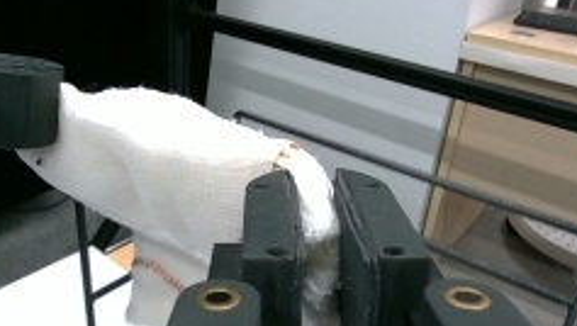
Give me the range from the camera to the spot at pixel <18, 205>. -> approx. 1.79 m
How do the spot at pixel <415, 49> and the spot at pixel <115, 98> compare, which is closer to the camera? -> the spot at pixel <115, 98>
From the camera, how far is the spot at pixel <527, 81>? -> approx. 1.23 m
Hey, which is nearer the camera, the spot at pixel <27, 217> or the spot at pixel <363, 18>? -> the spot at pixel <363, 18>
In three-dimensional space, how far apart are the spot at pixel <527, 81> and the spot at pixel <561, 154>? -> approx. 0.19 m
How far are the spot at pixel <363, 18> and the spot at pixel <415, 49> from each other? -> approx. 0.16 m
